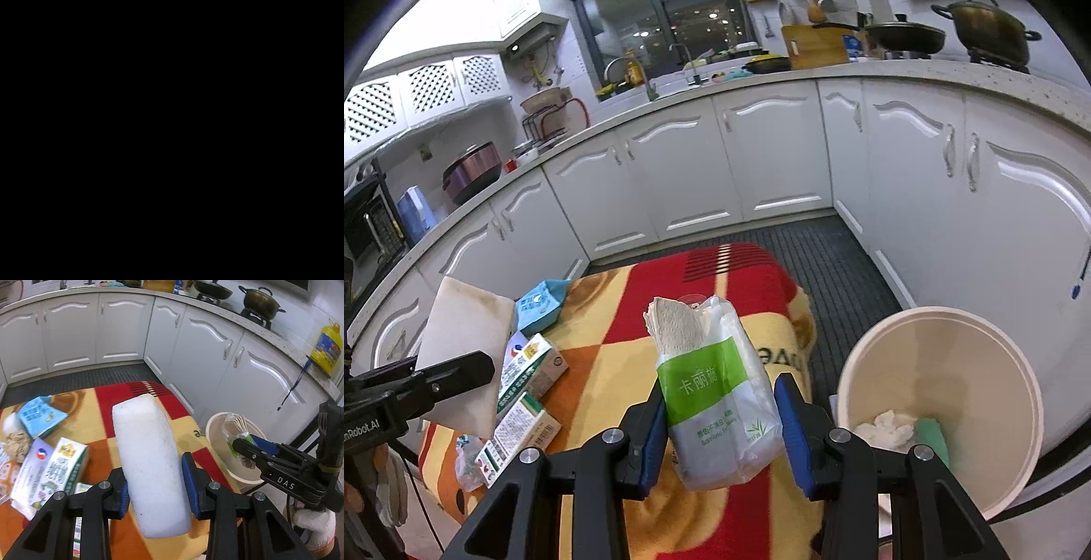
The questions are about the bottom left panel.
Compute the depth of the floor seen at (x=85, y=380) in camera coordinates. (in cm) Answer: 113.0 centimetres.
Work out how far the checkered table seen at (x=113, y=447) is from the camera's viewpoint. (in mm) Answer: 251 millimetres.
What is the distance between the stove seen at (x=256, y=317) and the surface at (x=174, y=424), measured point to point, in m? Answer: 0.893 metres.
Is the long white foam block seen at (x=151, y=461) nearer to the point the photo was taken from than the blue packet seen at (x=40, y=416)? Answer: Yes.
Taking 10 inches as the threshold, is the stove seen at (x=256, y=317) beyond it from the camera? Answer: Yes.
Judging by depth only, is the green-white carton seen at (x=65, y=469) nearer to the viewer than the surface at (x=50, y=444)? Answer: Yes.
